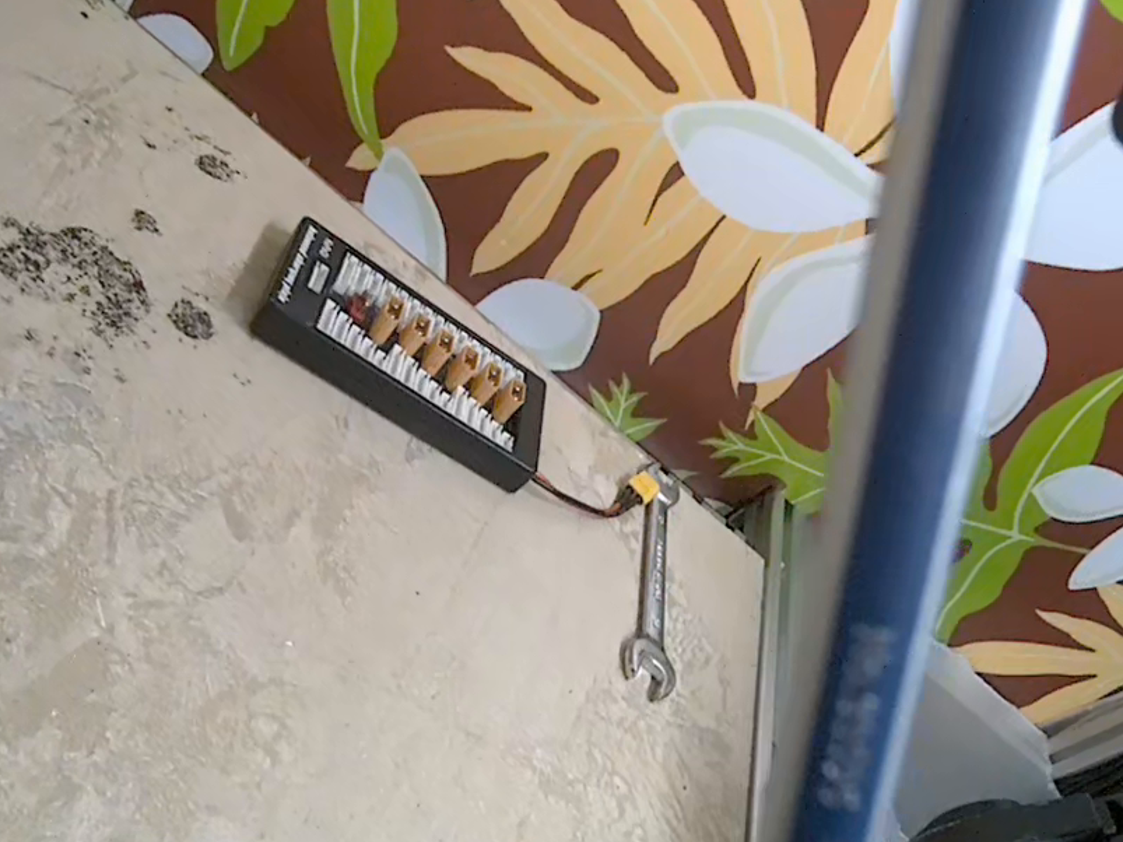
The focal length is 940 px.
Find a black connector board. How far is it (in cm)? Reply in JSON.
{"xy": [343, 315], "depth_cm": 42.4}
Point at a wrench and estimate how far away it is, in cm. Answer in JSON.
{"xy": [642, 653], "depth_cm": 46.8}
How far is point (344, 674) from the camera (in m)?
0.355
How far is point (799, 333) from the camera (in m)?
0.563
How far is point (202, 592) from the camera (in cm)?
33.5
